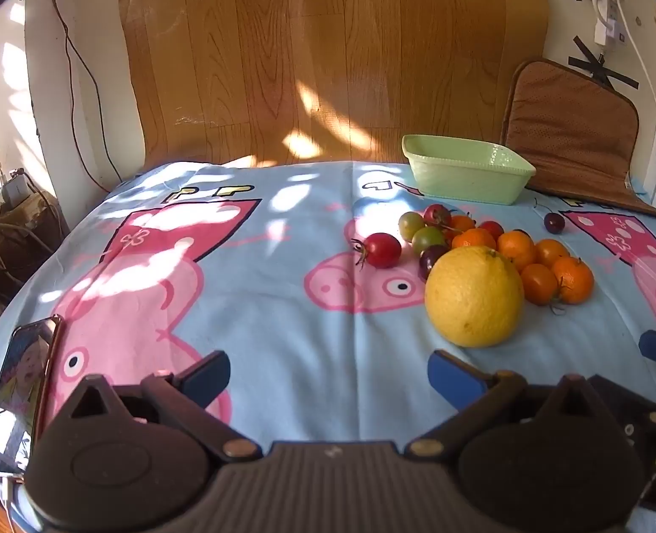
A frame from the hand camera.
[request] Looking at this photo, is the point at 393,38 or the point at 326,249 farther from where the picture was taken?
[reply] The point at 393,38.
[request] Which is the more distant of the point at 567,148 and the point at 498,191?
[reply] The point at 567,148.
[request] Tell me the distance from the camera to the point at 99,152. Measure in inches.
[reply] 20.3 inches.
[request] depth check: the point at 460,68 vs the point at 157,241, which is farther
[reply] The point at 460,68.
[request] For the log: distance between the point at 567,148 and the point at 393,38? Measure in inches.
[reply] 15.4 inches.
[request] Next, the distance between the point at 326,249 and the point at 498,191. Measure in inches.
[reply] 9.1 inches.
